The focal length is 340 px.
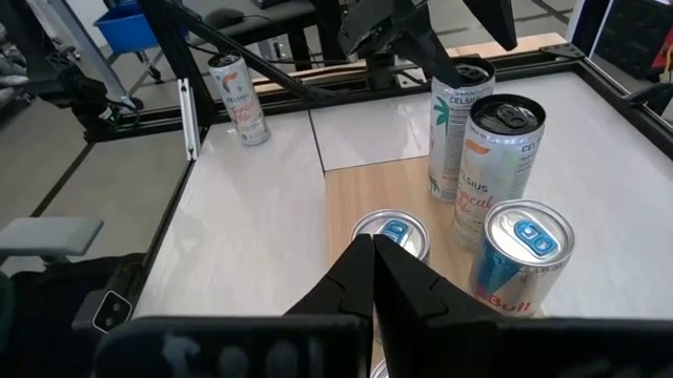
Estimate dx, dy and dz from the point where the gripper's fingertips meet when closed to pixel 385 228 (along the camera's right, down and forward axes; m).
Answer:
(0.022, 0.007, 0.121)

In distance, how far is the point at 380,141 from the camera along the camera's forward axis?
0.590 meters

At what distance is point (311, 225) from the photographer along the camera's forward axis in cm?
47.9

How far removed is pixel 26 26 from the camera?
2.076 feet

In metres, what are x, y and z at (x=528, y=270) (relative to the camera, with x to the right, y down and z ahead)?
(0.114, 0.047, 0.200)

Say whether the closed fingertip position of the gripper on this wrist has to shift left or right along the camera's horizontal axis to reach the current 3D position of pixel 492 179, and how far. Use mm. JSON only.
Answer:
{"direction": "right", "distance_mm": 115}

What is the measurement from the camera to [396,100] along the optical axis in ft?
2.214

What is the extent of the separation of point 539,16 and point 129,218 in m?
3.503

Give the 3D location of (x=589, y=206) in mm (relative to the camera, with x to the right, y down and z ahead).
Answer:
(323, 19, 430)

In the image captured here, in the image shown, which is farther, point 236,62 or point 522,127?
point 236,62

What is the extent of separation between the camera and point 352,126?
0.634 metres

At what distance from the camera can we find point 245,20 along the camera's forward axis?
94.7 cm

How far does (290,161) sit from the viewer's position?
589 mm

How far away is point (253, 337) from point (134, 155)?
2.597 meters

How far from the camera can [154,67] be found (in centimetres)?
299.2

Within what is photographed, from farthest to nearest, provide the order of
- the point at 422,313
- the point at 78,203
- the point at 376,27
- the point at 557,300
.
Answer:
the point at 78,203
the point at 557,300
the point at 376,27
the point at 422,313

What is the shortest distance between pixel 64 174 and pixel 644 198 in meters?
2.679

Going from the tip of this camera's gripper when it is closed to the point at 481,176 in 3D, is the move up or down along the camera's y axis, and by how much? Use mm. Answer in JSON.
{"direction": "up", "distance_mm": 30}

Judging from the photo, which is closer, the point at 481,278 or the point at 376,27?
the point at 481,278

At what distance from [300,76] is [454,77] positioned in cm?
53.4

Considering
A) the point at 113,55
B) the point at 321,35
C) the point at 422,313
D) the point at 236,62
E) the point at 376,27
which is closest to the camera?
the point at 422,313

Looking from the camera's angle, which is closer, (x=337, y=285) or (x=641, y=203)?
(x=337, y=285)

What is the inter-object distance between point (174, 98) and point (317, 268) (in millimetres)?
2657

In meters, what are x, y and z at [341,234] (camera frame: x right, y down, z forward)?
(0.005, 0.051, 0.401)

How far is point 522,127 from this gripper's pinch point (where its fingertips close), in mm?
200

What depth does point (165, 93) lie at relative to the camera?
2.713 m

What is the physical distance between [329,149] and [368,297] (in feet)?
1.766
